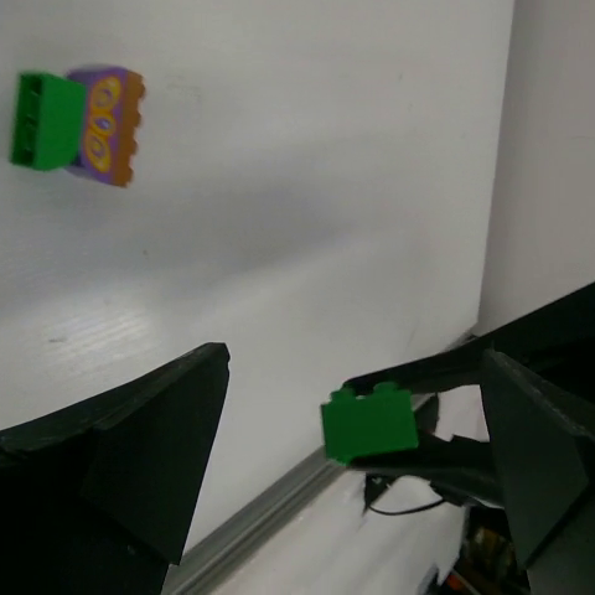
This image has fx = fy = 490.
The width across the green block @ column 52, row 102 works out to three centimetres.
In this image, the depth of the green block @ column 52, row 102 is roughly twenty-four centimetres.
